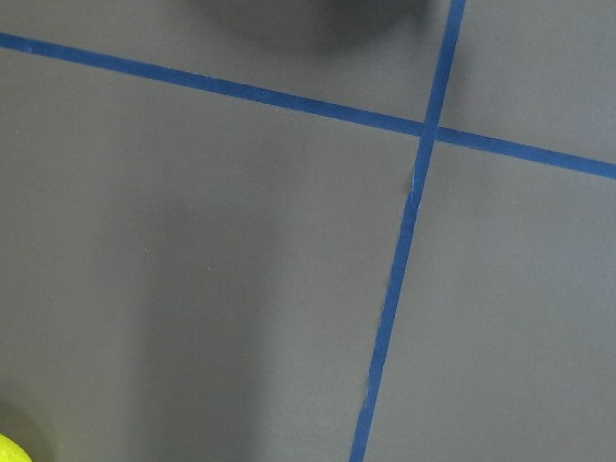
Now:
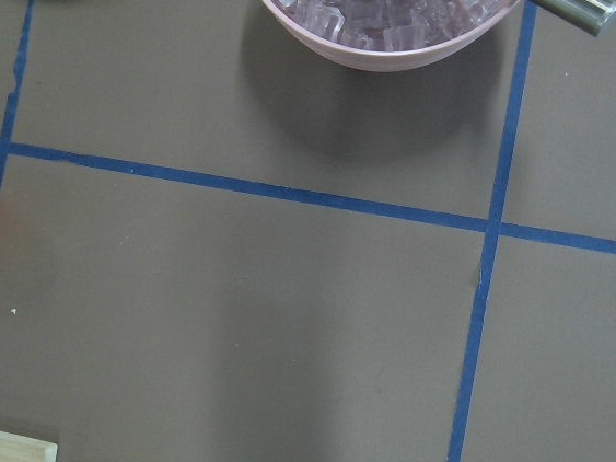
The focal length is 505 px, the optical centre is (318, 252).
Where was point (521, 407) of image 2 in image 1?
[447, 323]
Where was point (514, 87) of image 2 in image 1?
out of view
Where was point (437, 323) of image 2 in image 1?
[364, 232]
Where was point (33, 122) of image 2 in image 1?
out of view
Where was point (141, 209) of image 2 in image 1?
[40, 94]
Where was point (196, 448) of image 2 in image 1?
[99, 360]
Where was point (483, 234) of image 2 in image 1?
[418, 139]
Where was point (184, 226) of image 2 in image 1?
[89, 115]
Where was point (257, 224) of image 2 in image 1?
[172, 117]
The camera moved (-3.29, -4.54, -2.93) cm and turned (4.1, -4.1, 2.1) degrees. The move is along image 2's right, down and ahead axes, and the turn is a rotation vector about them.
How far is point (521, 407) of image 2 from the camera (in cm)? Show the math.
Same point in image 1: (447, 323)
Lens distortion: small
Without the rotation = (447, 323) rotated by (-4.1, 4.1, -2.1) degrees = (491, 357)
Parallax in y = 357 − 407 = -50 px
Pixels from centre = 357 − 252 = 105 px
Depth = (focal length × move down − pixels from centre × move ahead) ÷ parallax = (505 × (-4.54) − 105 × (-2.93)) ÷ (-50) = (-2292.7 − (-307.65)) ÷ (-50) = -1985.05 ÷ (-50) = 39.7 cm
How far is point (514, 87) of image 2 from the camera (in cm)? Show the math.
Same point in image 1: out of view, so can't triangulate
Estimated depth ≈ 39.7 cm
